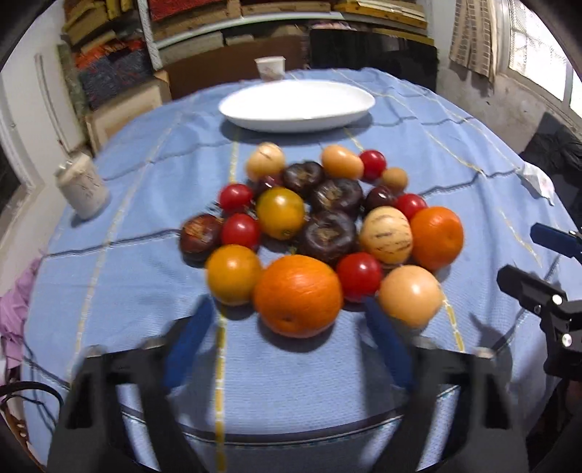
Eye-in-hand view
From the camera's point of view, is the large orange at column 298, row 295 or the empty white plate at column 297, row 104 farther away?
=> The empty white plate.
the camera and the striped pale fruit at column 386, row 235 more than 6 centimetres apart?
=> Yes.
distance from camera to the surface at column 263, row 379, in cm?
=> 11.1 centimetres.
